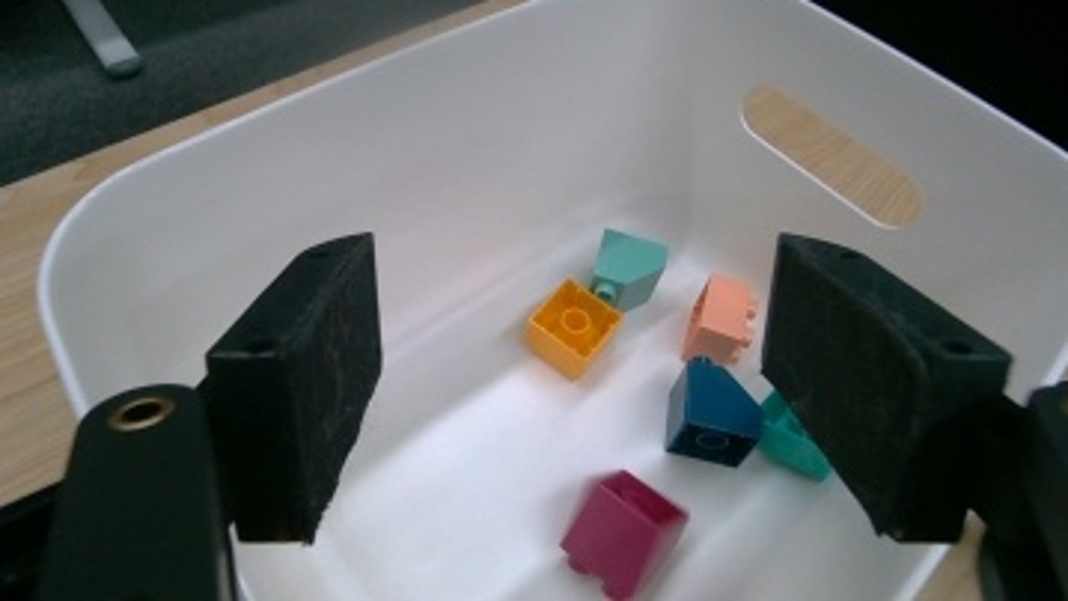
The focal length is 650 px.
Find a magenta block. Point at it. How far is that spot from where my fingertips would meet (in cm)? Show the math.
Where the fingertips would meet: pixel (567, 287), depth ≈ 11.4 cm
Magenta block: pixel (629, 525), depth ≈ 22.2 cm
Forward = object depth − fingertip depth = 22.2 − 11.4 = 10.8 cm
Right of the fingertips ≈ 3.1 cm
Down from the fingertips ≈ 8.9 cm
Distance = √(forward² + right² + down²) = √(10.8² + 3.1² + 8.9²) = 14.3 cm
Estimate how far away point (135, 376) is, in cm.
17.2
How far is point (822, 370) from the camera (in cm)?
8.6
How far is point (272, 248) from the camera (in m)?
0.210
